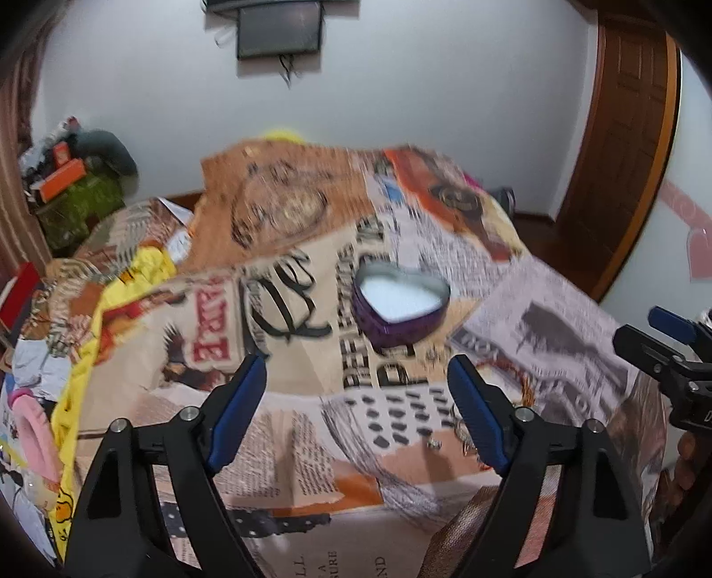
<question>I'd like the distance from the camera to the point at x=333, y=79. (Unit: centimeters) Leave out the unit.</question>
<answer>106.3</answer>
<question>I'd like the distance from the camera to the point at x=203, y=111. (Unit: centimeters) Leave out the unit.</question>
<answer>101.7</answer>
<question>I'd like the distance from the camera to the point at x=419, y=358. (Unit: centimeters) Leave out the unit.</question>
<answer>23.7</answer>
<question>I'd like the distance from the camera to the point at x=354, y=177. (Unit: centimeters) Leave out the unit.</question>
<answer>60.8</answer>
<question>I'd like the distance from the camera to the point at x=137, y=205. (Unit: centimeters) Leave out the unit.</question>
<answer>73.3</answer>
<question>I'd like the distance from the camera to the point at x=335, y=378. (Unit: centimeters) Leave out the unit.</question>
<answer>21.6</answer>
<question>How far does the point at x=316, y=360 lie from the point of view of this shot, in centimeters? Leave out the unit.</question>
<answer>23.3</answer>
<question>Say how far the point at x=419, y=358 is from the point at x=137, y=205. (Unit: centimeters) Leave out the unit.</question>
<answer>105.8</answer>
